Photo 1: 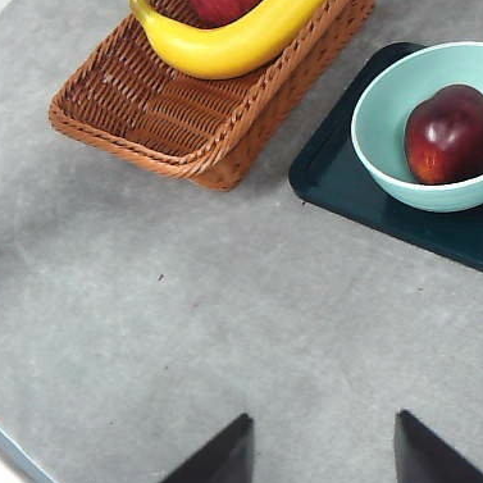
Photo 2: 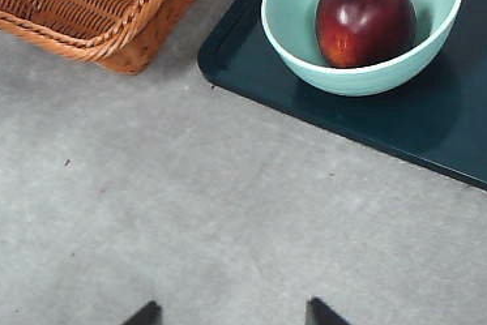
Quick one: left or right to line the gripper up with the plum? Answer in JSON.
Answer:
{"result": "right"}
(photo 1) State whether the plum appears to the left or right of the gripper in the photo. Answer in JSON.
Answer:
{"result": "right"}
